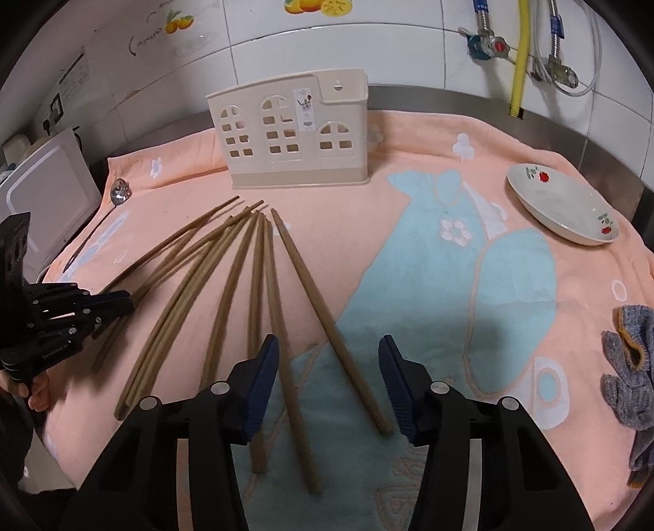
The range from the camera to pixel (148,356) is 152 millimeters.
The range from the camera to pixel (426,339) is 149 millimeters.
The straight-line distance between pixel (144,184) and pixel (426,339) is 570 millimeters.
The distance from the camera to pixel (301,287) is 190 millimeters.
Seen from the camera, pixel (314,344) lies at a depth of 156 millimeters.
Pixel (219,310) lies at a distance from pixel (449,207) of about 249 millimeters.
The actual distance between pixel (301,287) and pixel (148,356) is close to 137 millimeters.
